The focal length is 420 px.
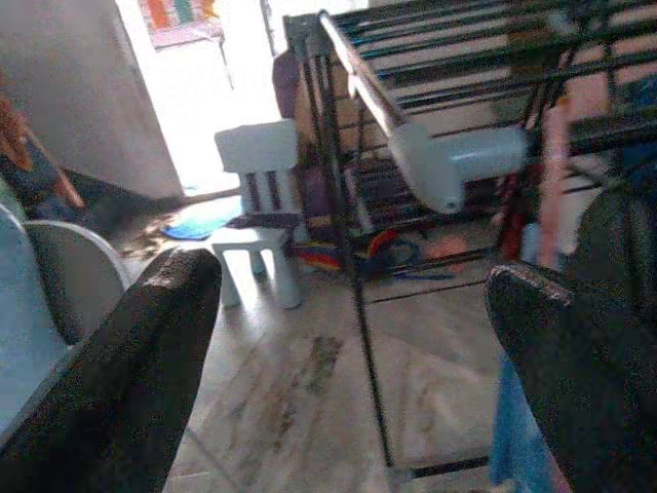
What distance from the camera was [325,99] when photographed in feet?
2.66

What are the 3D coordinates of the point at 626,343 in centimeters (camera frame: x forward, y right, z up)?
(6.5, 4.6, -1.5)

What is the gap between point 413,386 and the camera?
107.7cm

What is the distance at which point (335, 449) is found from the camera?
96.9 cm

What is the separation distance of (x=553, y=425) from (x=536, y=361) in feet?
0.04

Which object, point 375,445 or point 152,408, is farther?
point 375,445

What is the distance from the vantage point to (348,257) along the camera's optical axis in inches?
31.68

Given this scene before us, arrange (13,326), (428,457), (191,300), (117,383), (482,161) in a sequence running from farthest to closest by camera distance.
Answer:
(428,457), (13,326), (482,161), (191,300), (117,383)

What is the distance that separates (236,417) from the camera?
3.610 ft

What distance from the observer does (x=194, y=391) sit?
0.280 feet

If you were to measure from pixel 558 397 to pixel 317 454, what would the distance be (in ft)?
3.29

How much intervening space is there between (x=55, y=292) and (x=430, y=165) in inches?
20.73

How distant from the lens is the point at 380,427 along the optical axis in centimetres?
84.1

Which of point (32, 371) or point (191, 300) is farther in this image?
point (32, 371)

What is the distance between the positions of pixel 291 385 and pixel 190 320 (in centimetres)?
115.3

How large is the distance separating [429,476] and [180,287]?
0.93 metres

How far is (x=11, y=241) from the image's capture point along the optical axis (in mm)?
494

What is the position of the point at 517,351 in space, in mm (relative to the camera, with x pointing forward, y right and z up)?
(90, 40, -23)

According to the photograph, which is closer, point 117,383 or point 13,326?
point 117,383

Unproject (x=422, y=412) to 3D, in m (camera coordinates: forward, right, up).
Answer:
(1.004, 0.217, -0.401)

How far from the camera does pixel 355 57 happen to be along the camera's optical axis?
40.0cm

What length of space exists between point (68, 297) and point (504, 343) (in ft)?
1.90

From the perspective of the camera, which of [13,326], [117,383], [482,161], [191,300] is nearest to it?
[117,383]
